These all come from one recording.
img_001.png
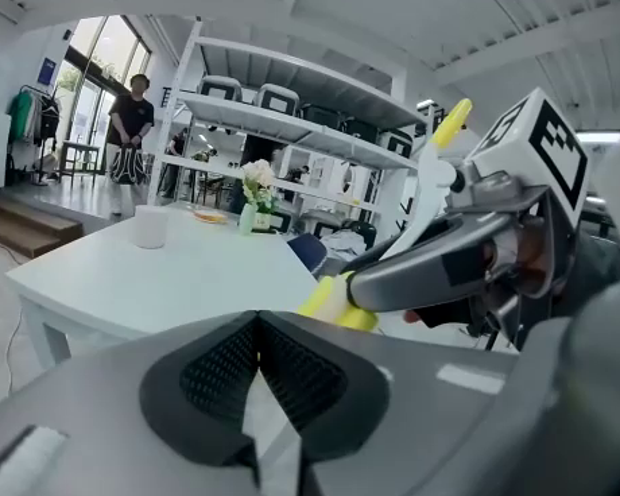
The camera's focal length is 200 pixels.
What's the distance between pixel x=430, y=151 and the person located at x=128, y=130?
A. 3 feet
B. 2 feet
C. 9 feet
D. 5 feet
C. 9 feet

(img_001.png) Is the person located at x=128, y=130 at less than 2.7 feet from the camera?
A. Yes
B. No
B. No

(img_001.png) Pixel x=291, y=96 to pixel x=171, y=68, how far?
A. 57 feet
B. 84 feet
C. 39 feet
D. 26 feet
D. 26 feet

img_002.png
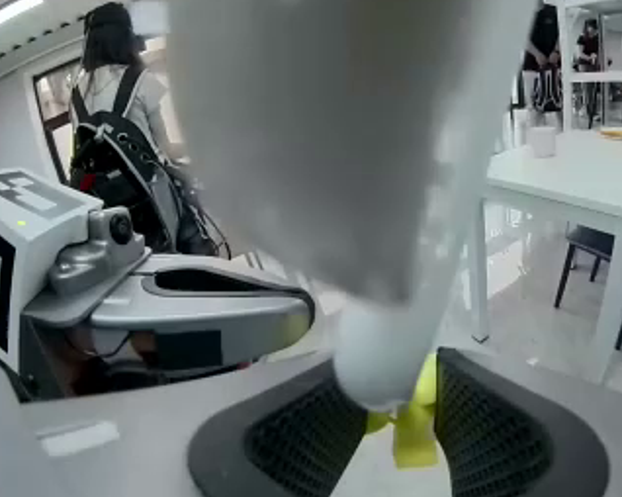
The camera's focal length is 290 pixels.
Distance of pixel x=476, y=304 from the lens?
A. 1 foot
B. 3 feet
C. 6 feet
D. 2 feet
B. 3 feet

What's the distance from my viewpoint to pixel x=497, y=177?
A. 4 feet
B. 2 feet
B. 2 feet

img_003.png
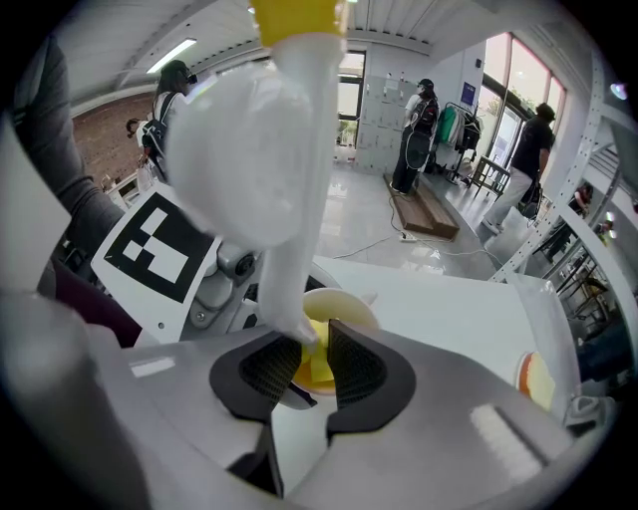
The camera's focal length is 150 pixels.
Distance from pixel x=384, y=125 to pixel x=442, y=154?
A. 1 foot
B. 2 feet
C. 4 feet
C. 4 feet

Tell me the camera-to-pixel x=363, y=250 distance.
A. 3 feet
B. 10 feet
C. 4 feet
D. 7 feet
C. 4 feet

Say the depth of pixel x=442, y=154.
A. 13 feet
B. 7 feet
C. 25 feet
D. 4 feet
B. 7 feet

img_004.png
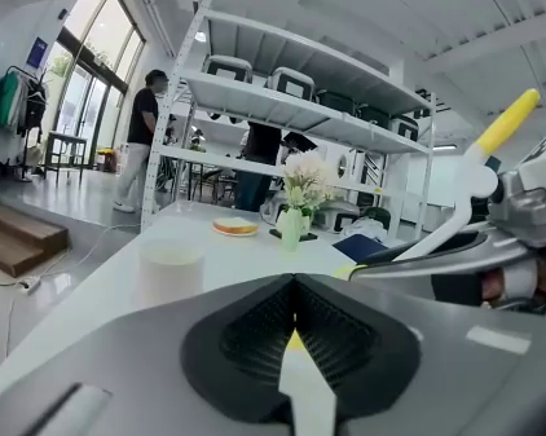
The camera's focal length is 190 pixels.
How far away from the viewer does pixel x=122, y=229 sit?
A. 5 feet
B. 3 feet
A. 5 feet

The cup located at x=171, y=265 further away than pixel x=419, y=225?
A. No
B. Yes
A. No

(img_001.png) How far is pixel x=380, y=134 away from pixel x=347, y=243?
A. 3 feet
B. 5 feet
A. 3 feet

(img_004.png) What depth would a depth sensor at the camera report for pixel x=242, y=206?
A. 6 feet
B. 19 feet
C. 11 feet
A. 6 feet

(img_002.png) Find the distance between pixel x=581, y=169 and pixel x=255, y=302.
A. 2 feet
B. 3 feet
B. 3 feet

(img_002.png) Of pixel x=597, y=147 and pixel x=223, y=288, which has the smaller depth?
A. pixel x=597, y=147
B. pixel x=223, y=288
B. pixel x=223, y=288

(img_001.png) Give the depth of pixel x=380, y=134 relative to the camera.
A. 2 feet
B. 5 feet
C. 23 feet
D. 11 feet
B. 5 feet

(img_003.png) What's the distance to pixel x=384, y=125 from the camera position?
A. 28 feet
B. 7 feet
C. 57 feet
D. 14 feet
B. 7 feet

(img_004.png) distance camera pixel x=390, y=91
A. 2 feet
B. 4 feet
B. 4 feet

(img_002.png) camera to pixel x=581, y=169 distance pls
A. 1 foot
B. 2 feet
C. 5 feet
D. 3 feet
B. 2 feet

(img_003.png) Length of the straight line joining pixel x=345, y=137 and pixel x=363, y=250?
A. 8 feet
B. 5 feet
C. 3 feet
A. 8 feet

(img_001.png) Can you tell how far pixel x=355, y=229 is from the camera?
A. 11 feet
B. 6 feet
B. 6 feet

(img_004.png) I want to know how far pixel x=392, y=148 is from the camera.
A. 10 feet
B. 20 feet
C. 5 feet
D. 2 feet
C. 5 feet

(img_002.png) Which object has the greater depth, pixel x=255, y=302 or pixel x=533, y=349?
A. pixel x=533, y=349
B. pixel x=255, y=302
A. pixel x=533, y=349

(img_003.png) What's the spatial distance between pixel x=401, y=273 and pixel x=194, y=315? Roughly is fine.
1 foot

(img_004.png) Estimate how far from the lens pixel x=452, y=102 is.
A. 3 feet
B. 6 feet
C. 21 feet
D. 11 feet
B. 6 feet

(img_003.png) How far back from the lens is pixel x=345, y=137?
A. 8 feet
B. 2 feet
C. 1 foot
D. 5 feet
A. 8 feet

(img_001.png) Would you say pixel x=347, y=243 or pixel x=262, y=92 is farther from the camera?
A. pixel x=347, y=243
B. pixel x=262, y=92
A. pixel x=347, y=243

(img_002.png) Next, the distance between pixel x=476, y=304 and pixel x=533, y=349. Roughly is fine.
1 foot

